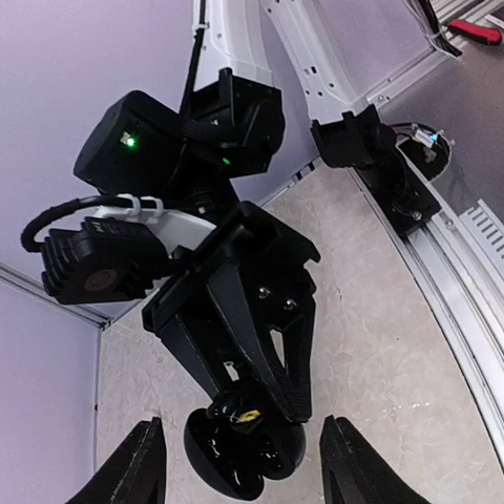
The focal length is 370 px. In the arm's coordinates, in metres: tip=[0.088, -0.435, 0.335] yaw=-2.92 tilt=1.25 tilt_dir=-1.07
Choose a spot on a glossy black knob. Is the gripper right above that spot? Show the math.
Glossy black knob: at (221, 459)
Going straight down, the gripper lands at: (455, 458)
Offset right in the picture ~ -0.044 m
Offset up in the picture ~ 0.002 m
Picture right, in the arm's axes = (cos(yaw), sin(yaw)) = (cos(-2.92), sin(-2.92)) = (-0.976, -0.220)
Picture up, in the arm's axes = (-sin(yaw), cos(yaw)) = (0.220, -0.976)
Move = offset right * picture right + offset up * picture up = -0.044 * (-0.976, -0.220) + 0.002 * (0.220, -0.976) = (0.043, 0.008) m
Goal = tip + move = (0.088, -0.435) + (0.043, 0.008) = (0.131, -0.427) m
Distance to move = sqrt(0.043**2 + 0.008**2) = 0.044 m
Lined up (within 0.02 m)? 0.044 >= 0.02, so no
